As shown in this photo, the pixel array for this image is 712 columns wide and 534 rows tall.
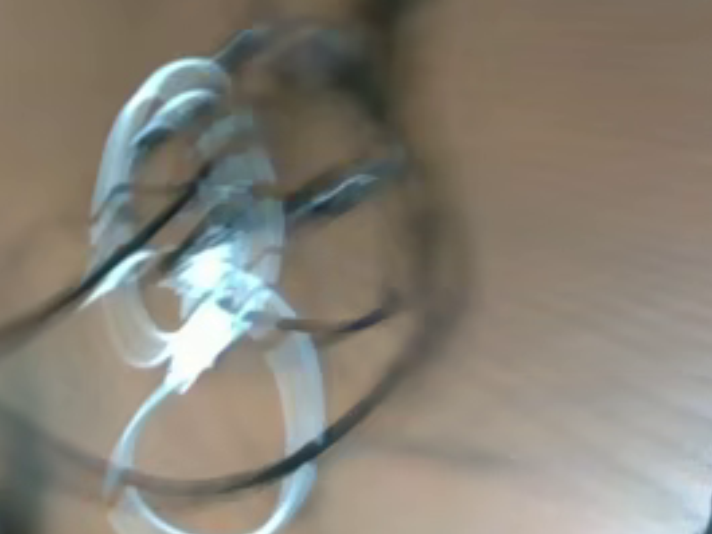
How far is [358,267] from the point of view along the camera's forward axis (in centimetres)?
26.3

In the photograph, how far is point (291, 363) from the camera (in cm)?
28.8

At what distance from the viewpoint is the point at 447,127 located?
234mm

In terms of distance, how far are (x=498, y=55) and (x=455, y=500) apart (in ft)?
0.385

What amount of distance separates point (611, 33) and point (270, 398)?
0.165 m

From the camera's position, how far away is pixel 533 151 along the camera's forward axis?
8.41 inches

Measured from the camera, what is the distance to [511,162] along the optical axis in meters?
0.219

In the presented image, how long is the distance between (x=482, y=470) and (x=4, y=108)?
377 millimetres

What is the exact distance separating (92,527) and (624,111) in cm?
32.2

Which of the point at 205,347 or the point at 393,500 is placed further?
the point at 205,347

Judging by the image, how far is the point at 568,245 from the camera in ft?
0.676

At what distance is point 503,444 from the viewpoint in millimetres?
222

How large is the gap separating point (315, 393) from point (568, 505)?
0.096 meters

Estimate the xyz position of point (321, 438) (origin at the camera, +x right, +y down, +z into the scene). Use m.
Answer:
(-0.011, 0.054, 0.278)

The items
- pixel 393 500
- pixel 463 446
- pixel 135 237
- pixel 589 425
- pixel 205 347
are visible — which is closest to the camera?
pixel 589 425

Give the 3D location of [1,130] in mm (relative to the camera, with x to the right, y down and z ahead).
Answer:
(-204, -79, 492)

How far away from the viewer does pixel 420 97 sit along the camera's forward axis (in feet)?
0.793

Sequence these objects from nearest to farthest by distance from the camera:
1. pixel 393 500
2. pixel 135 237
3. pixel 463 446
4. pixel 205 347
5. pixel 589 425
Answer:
pixel 589 425, pixel 463 446, pixel 393 500, pixel 205 347, pixel 135 237

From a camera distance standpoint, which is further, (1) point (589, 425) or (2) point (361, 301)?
(2) point (361, 301)

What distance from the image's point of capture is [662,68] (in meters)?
0.187

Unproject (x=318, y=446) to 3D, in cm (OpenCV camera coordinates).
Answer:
(-1.2, 5.7, 27.8)

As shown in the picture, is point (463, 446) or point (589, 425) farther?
point (463, 446)

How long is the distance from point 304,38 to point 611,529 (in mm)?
173
